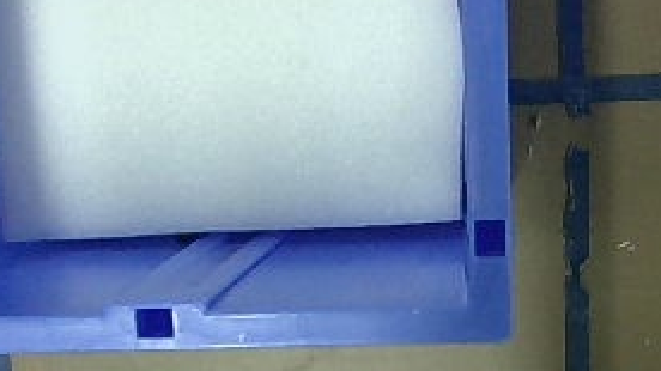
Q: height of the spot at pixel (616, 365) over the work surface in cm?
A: It's 0.0cm up.
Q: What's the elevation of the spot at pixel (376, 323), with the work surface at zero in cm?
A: It's 13.8cm up.
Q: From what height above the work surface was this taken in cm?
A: The camera is at 43.6cm.
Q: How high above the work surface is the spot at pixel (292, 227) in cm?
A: It's 3.7cm up.
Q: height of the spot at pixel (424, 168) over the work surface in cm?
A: Its height is 3.4cm.
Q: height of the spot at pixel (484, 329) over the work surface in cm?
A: Its height is 13.6cm.
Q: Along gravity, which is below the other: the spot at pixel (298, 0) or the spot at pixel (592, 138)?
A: It's the spot at pixel (592, 138).
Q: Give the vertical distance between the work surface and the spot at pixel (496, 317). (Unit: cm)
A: Its height is 13.6cm.
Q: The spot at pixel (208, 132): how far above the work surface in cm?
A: It's 3.4cm up.
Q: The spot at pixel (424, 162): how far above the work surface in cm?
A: Its height is 3.4cm.
